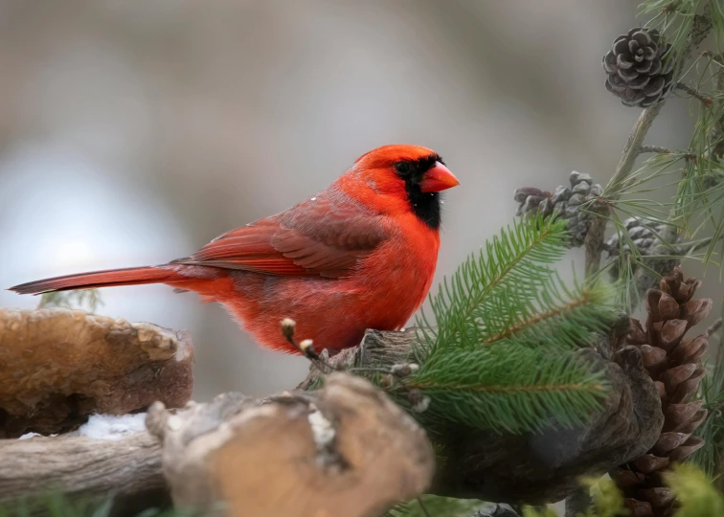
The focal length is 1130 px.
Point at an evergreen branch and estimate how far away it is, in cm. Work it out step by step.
Pixel: (509, 389)
Edge pixels: (406, 387), (605, 391)
Size in pixels = sqrt((605 - 406)**2 + (391 - 387)**2) = 199 px
Real size ~ 8.2 cm
Depth = focal length * real size / size in pixels = 1130 * 8.2 / 199 = 46.6 cm
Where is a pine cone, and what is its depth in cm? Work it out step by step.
Pixel: (671, 388)
Edge pixels: (652, 516), (681, 271)
Size in pixels = sqrt((681 - 652)**2 + (516 - 271)**2) = 247 px
Real size ~ 11.6 cm
Depth = focal length * real size / size in pixels = 1130 * 11.6 / 247 = 53.1 cm
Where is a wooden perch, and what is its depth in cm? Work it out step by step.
Pixel: (544, 450)
Edge pixels: (303, 387), (656, 438)
Size in pixels = sqrt((656 - 303)**2 + (438 - 387)**2) = 357 px
Real size ~ 15.8 cm
Depth = focal length * real size / size in pixels = 1130 * 15.8 / 357 = 50.0 cm
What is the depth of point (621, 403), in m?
0.474
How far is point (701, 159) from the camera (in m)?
0.598
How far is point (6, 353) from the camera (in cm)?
49.4
